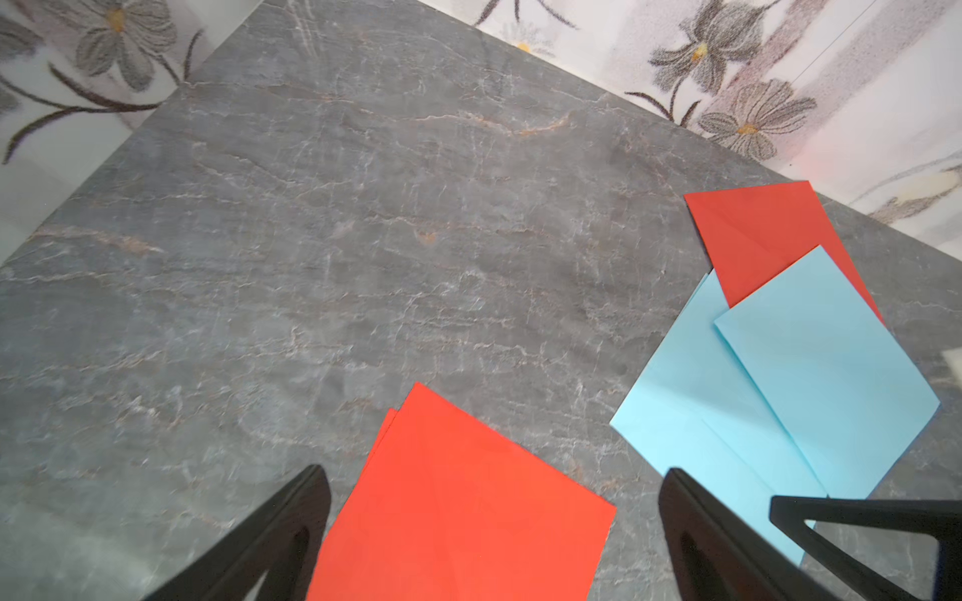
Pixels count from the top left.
Q: Operator question: is the red paper seen at [466, 522] to the gripper's left in this view?
A: Yep
Q: fingertips to the light blue paper seen at [853, 401], forward component along the approach axis only (cm)?
A: 19.4 centimetres
Q: Estimate the distance from the camera to the red paper seen at [466, 522]. In cm, please.
A: 25.5 centimetres
Q: teleop check: sideways distance from claw to the light blue paper seen at [853, 401] (cm)?
A: 36.7 centimetres right
Q: tell me up or down in the wrist image to point at the red paper seen at [466, 522]
A: Down
